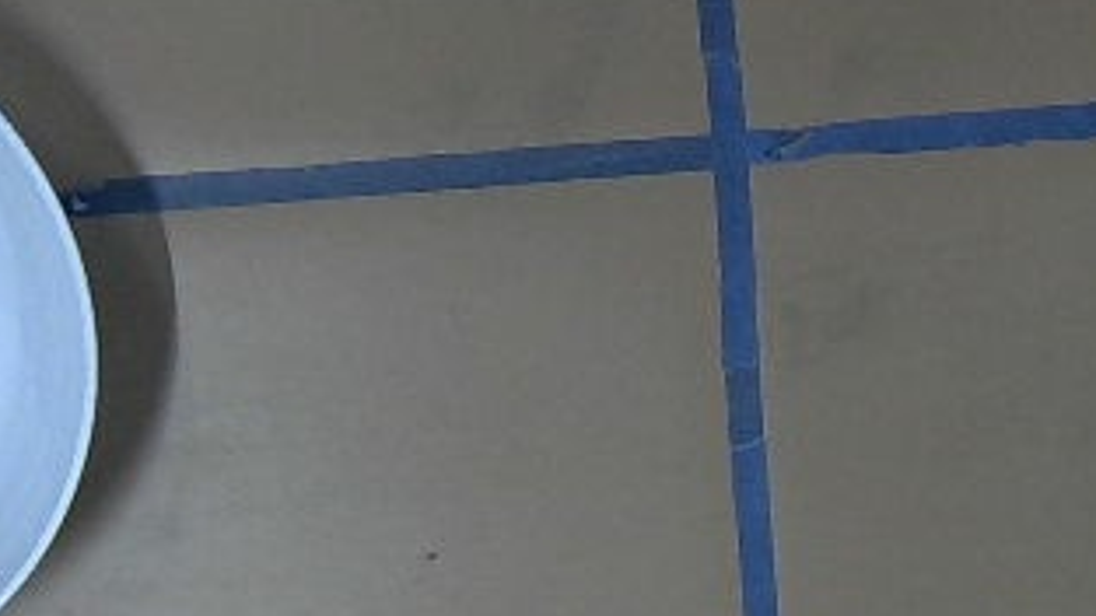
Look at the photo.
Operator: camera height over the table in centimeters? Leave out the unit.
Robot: 45.8
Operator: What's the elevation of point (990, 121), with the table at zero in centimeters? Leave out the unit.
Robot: 0.0
